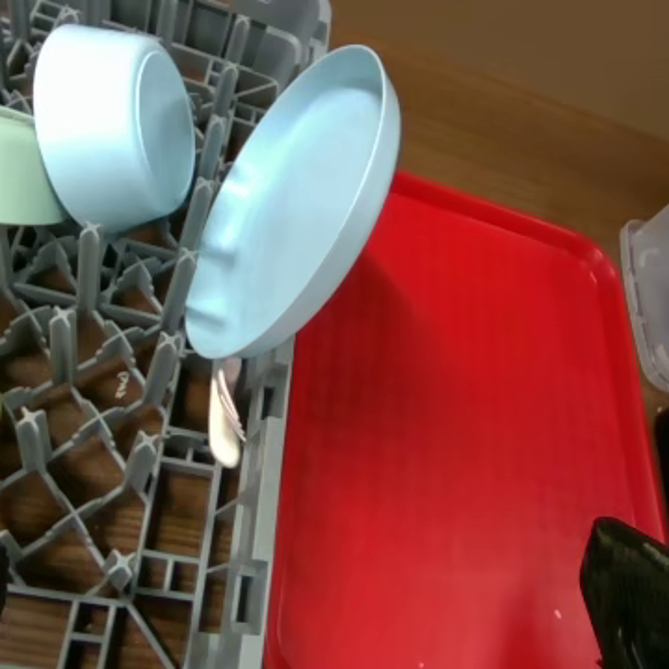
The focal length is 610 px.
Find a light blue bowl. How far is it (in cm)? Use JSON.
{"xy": [296, 210], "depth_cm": 36.1}
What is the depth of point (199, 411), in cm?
38.2
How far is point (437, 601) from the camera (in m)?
0.377
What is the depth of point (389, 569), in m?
0.377
